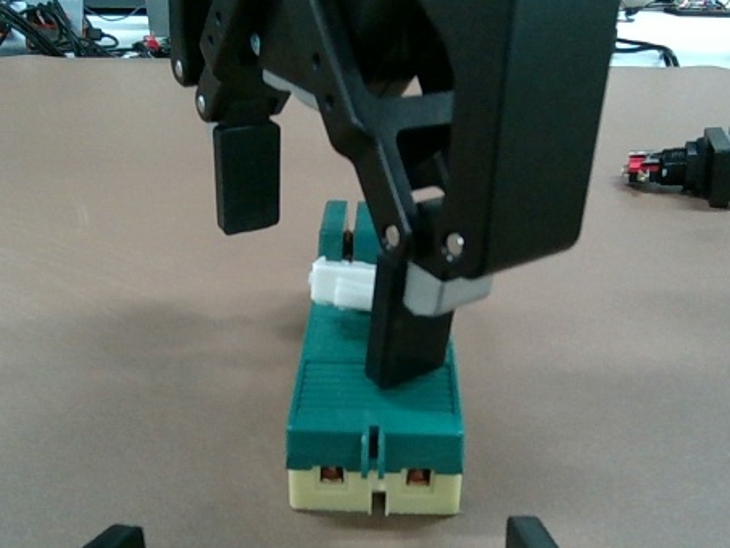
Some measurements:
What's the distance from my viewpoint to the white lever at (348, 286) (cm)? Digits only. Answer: 16.8
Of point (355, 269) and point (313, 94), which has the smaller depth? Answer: point (313, 94)
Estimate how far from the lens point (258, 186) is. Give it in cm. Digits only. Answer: 20.6
